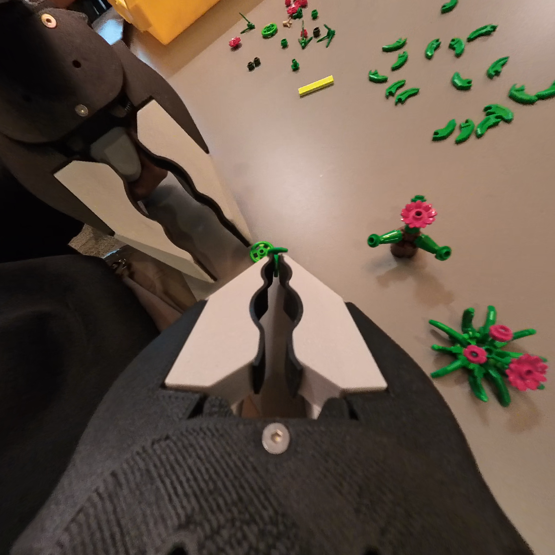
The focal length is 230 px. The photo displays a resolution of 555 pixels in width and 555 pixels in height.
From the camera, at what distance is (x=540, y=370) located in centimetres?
9.3

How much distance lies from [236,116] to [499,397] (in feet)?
0.972

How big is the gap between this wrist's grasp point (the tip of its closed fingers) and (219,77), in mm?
263

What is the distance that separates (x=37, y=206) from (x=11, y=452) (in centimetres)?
23.1

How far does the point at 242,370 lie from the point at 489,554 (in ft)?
0.184

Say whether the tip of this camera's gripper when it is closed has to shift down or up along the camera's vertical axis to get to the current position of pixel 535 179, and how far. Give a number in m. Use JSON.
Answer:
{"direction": "up", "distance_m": 0.043}

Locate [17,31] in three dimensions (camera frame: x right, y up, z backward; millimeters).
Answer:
(-127, 119, -113)

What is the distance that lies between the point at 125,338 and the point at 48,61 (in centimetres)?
16.0

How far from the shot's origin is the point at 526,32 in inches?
6.74

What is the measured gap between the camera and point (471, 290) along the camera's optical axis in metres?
0.128

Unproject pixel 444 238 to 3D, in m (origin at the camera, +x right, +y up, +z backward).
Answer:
(0.102, 0.024, -0.141)

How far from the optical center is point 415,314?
0.132m

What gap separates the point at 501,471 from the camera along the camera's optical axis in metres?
0.102

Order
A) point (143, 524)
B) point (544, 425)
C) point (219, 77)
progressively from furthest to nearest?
1. point (219, 77)
2. point (544, 425)
3. point (143, 524)

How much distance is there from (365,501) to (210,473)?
2.9 cm

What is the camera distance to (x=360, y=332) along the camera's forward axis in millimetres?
81

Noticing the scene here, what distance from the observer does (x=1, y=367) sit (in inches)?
5.06

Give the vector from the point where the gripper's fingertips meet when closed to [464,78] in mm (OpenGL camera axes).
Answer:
(140, 134, -22)

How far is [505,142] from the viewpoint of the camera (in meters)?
0.150

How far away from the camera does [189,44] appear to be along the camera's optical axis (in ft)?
1.063

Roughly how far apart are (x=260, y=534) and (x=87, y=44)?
0.209 m

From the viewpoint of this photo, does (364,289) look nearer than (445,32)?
Yes

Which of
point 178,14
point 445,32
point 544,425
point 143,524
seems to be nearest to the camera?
point 143,524

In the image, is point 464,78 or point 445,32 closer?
point 464,78

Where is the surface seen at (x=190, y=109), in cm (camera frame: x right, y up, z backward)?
(-10.0, 19.5, -27.0)

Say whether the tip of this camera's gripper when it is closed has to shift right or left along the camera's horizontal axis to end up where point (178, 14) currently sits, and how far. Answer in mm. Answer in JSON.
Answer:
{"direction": "left", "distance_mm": 138}
